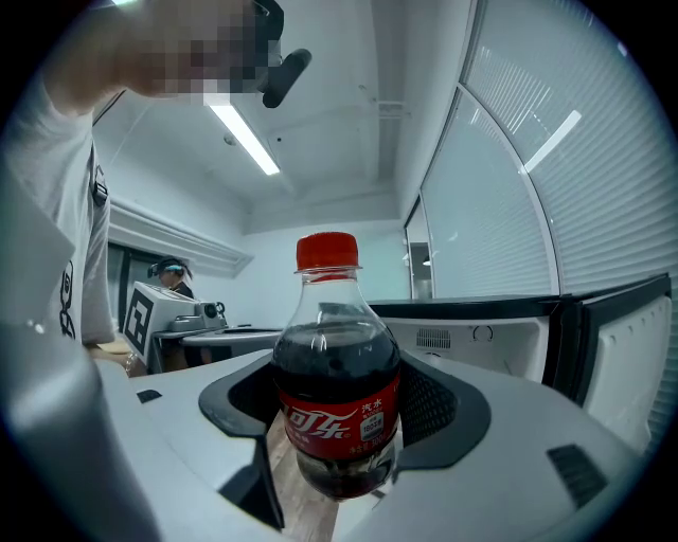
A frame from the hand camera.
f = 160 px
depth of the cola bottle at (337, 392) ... 5.8 centimetres
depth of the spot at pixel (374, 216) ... 242.1 centimetres
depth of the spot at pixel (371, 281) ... 227.1 centimetres
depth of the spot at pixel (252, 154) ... 131.2 centimetres
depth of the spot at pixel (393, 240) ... 229.8 centimetres
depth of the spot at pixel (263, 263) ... 268.2 centimetres
